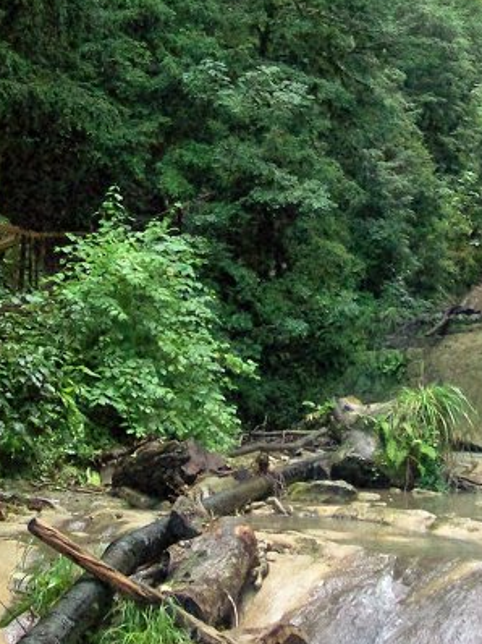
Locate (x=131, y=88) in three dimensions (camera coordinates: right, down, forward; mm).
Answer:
(-1545, -3307, 14712)

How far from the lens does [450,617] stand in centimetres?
605

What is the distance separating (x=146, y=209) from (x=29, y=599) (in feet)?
33.3

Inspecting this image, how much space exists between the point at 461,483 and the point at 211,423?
2652 millimetres

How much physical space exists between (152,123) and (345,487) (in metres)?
6.47

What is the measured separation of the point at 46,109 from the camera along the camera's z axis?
13.4m

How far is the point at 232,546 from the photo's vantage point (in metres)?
6.49

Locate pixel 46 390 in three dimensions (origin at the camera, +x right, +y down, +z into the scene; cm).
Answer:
(-185, 65, 1002)

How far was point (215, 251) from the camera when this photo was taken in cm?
1418

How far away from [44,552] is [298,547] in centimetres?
174

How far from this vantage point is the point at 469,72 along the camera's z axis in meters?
21.6

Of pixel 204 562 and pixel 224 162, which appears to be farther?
pixel 224 162

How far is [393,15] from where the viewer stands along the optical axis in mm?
16579

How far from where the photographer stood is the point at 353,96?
49.6ft

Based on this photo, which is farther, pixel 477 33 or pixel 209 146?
pixel 477 33

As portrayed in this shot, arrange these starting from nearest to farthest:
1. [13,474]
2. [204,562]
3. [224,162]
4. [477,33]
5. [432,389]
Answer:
[204,562] < [13,474] < [432,389] < [224,162] < [477,33]

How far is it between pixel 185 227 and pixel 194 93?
71.9 inches

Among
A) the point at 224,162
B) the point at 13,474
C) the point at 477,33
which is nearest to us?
the point at 13,474

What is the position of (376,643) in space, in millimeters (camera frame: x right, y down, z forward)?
(757, 1794, 6024)

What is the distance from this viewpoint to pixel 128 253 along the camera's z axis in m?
11.3

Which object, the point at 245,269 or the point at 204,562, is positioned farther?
the point at 245,269

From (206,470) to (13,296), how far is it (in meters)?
3.13

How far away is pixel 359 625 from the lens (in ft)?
20.3
